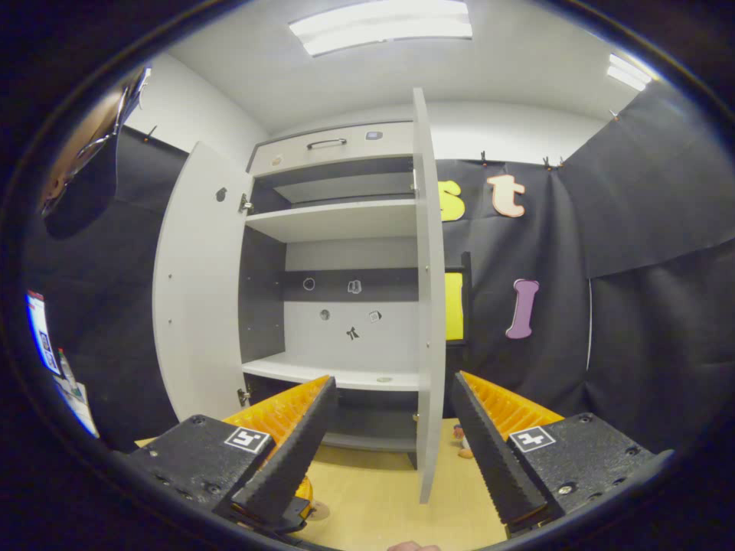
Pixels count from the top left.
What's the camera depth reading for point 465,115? 1.18 m.
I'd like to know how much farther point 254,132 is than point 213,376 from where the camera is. 1.14 m.
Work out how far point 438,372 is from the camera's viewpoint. 0.23 m.
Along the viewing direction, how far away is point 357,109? 1.54 m.
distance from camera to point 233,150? 1.41 m.
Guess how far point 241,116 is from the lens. 1.39 m.
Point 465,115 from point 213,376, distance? 1.89 m.
